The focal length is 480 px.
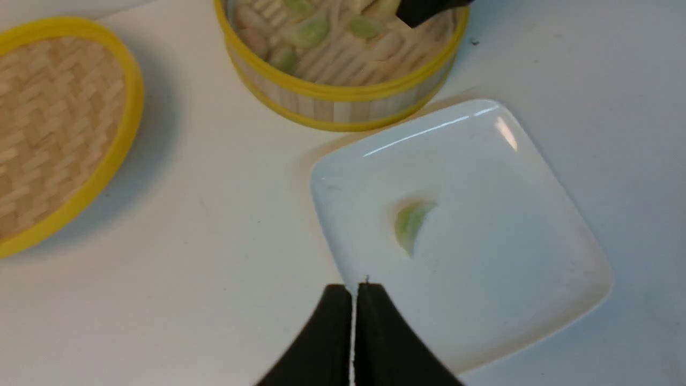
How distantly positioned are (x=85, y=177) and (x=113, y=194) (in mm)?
57

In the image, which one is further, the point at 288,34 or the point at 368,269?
the point at 288,34

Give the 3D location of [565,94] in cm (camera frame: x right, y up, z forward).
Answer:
(24.7, 11.7, 54.6)

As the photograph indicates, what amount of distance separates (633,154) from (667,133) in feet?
0.173

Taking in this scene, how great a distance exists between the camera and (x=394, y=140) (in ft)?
1.646

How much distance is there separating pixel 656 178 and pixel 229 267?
0.448 m

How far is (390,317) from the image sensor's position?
9.6 cm

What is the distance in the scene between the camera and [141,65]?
20.79 inches

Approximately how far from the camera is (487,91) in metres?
0.541

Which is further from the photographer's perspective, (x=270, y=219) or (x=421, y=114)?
(x=421, y=114)

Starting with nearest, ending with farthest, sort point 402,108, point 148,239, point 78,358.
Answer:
point 78,358, point 148,239, point 402,108

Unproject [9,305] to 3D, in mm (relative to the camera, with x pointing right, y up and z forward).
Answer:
(-297, -95, 429)

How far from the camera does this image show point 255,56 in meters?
0.458

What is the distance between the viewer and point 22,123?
0.479 m

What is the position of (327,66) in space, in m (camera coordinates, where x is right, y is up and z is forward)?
(-0.019, 0.139, 0.508)

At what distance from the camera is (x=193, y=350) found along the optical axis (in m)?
0.423

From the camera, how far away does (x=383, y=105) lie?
0.477 meters

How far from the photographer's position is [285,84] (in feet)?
1.492

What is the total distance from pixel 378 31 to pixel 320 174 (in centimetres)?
17.7

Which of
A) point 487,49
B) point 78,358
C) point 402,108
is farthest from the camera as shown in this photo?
point 487,49

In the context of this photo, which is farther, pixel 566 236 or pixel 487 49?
pixel 487 49

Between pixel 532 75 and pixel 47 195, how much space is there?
509mm

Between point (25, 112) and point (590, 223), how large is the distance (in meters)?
0.574
